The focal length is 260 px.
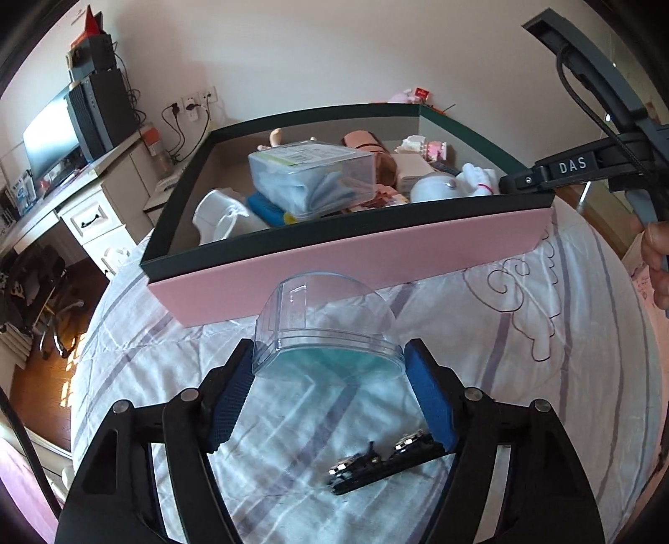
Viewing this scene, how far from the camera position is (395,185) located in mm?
207

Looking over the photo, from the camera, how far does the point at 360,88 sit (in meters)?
1.02

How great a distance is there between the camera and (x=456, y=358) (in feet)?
0.40

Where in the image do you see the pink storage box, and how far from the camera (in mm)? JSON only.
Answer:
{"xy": [356, 260], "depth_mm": 134}

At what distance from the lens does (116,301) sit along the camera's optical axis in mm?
164

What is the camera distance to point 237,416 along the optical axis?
8.3 cm

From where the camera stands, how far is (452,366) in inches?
4.75

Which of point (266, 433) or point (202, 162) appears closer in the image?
point (266, 433)

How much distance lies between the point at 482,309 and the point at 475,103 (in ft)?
5.38

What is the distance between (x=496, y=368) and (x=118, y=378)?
237 mm

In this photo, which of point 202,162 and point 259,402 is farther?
point 202,162

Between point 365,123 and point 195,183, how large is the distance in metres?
0.22

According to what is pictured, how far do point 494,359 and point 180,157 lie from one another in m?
1.41

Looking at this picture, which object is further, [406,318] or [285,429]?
[406,318]

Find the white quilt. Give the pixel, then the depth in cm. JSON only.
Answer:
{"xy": [523, 356], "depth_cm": 11.6}

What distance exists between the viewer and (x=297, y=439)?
103 millimetres

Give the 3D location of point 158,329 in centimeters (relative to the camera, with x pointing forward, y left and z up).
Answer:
(14.6, 11.7, -3.7)

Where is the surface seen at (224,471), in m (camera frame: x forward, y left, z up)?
(0.091, 0.051, -0.095)

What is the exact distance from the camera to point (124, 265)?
197mm
